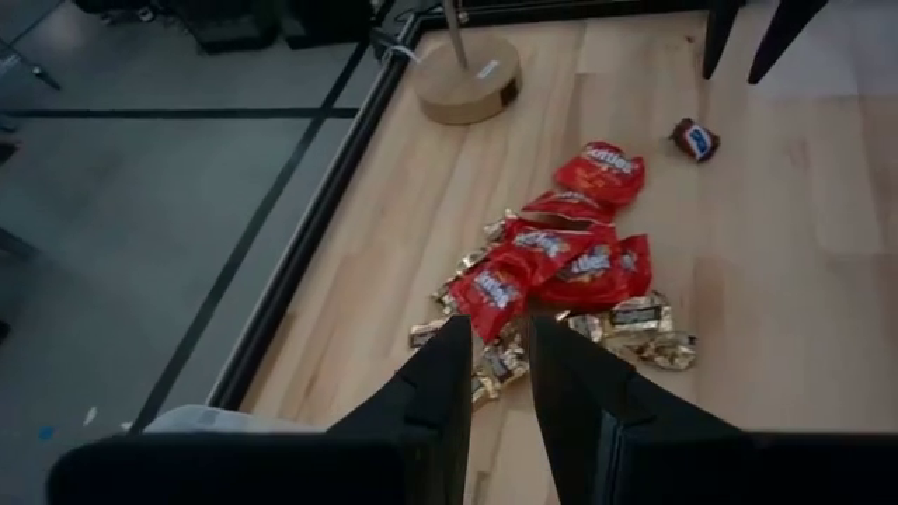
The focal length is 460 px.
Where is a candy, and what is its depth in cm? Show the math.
Position in the image: (693, 138)
Endpoints: (675, 127), (713, 152)
Apparent size = √((713 - 675)² + (152 - 127)²) = 45 px
Physical size ≈ 4.5 cm
Distance from the camera = focal length × physical size / apparent size = 460 × 4.5 / 45 = 46.0 cm
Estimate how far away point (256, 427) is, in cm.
25.1
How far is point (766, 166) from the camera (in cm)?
42.8
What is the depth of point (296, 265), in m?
0.491
